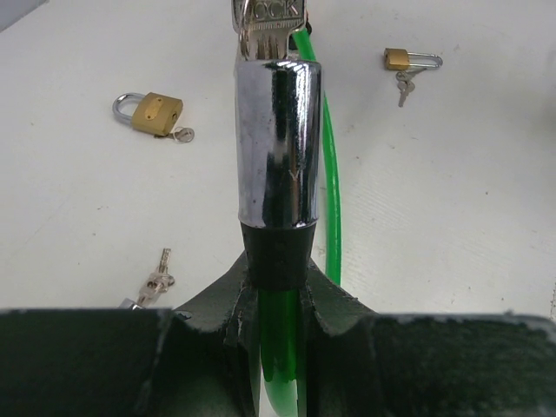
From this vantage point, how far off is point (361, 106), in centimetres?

The camera is 39.7 centimetres from point (361, 106).

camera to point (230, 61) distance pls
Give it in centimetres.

Roughly 42.6 centimetres.

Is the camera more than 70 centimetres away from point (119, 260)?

No.

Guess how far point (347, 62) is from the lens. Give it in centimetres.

Close to 43.0 centimetres.

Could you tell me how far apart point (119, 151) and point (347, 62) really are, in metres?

Best guess: 0.294 metres.

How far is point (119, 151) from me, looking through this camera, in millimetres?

360 millimetres.

